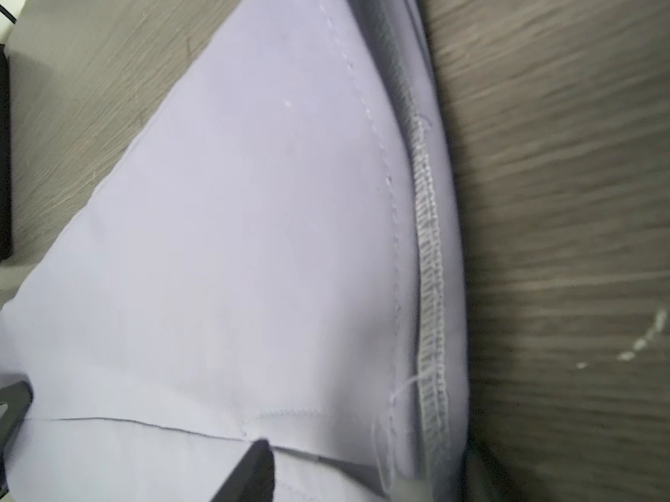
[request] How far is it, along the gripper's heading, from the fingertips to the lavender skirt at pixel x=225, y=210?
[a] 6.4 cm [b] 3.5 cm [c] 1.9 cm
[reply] a
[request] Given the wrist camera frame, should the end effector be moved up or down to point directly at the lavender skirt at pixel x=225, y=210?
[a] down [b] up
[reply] b
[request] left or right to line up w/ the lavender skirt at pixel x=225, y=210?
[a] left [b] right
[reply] a
